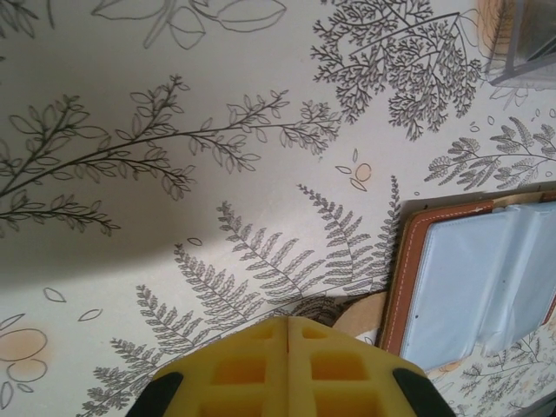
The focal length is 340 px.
<question>If the gripper moves 0.2 meters in the direction it points, is it still short of the card holder at (485, 280), or not?</question>
<answer>nope</answer>
<question>Left or right of the claw is the card holder at (485, 280)?</question>
<answer>right</answer>
